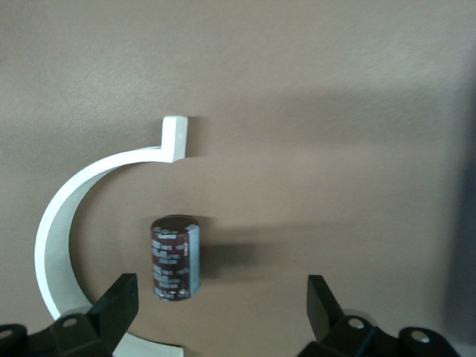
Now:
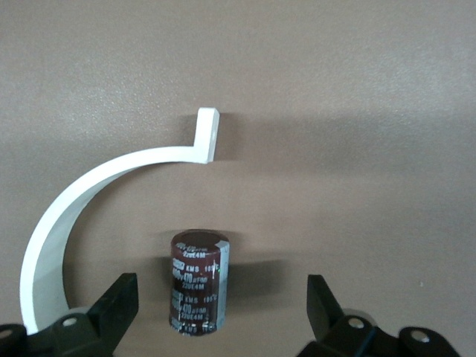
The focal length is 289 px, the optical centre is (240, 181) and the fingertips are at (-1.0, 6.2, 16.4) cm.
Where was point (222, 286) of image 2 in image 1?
[193, 261]
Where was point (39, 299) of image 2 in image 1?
[51, 272]
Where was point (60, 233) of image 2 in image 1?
[63, 220]
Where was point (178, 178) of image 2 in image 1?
[157, 173]
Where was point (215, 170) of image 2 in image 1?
[187, 165]
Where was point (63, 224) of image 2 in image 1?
[65, 213]
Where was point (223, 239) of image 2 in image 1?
[194, 223]
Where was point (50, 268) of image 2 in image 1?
[58, 248]
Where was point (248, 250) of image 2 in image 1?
[218, 231]
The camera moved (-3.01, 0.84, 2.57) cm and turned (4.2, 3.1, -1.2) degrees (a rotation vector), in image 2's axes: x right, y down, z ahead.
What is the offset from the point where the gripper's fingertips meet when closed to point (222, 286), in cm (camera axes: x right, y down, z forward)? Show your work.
In image 1: (193, 261)
Lens distortion: small
With the camera's turn undone = (193, 261) rotated by (-4.2, -3.1, 1.2) degrees = (174, 284)
Shift in x = 174 - 222 = -48 px
Pixels from centre = 174 - 240 = -66 px
Depth = (focal length * move right - pixels from centre * move ahead) / shift = (289 * (-3.01) - (-66) * 2.57) / (-48) = (-869.89 - (-169.62)) / (-48) = -700.27 / (-48) = 14.6 cm
Right of the camera = (x - centre x) * depth / focal length = (222 - 240) * 14.6 / 289 = -0.9 cm
Down from the camera = (y - centre y) * depth / focal length = (286 - 181) * 14.6 / 289 = 5.3 cm
Offset = (right, down, depth) - fingertips = (-0.9, 5.3, 14.6) - (-1.0, 6.2, 16.4) = (0.1, -0.9, -1.8) cm
Between the fingers? maybe
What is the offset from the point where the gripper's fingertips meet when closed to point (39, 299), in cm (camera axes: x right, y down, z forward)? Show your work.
In image 1: (51, 272)
Lens distortion: small, but the shift is too small to rely on once the turn is undone
Depth by eye ≈ 14.7 cm
Right of the camera = (x - centre x) * depth / focal length = (39 - 240) * 14.7 / 289 = -10.2 cm
Down from the camera = (y - centre y) * depth / focal length = (299 - 181) * 14.7 / 289 = 6.0 cm
Offset = (right, down, depth) - fingertips = (-10.2, 6.0, 14.7) - (-1.0, 6.2, 16.4) = (-9.2, -0.2, -1.7) cm
Between the fingers? no
